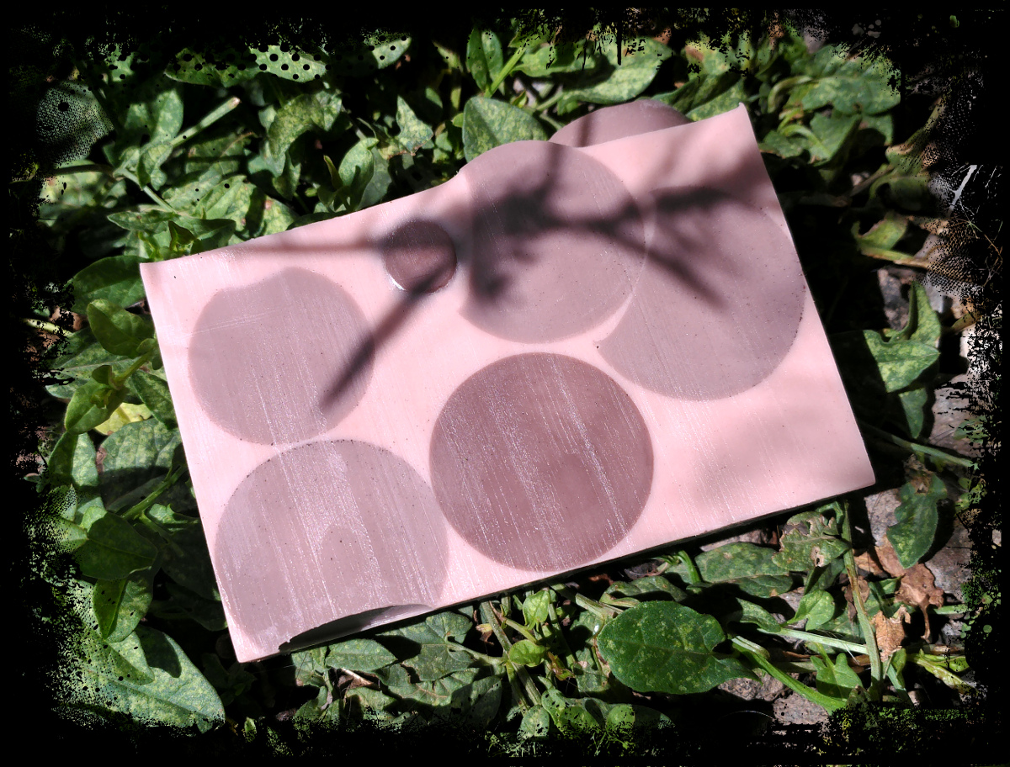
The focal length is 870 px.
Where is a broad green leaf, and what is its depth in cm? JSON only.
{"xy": [153, 692], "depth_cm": 15.6}
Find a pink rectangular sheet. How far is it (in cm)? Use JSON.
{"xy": [499, 379], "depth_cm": 14.5}
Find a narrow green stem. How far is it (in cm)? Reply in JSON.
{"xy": [858, 600], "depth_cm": 16.3}
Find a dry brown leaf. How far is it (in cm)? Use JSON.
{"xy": [920, 592], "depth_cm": 17.2}
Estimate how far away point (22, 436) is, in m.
0.162
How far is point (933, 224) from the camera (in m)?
0.179
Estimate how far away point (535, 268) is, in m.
0.148
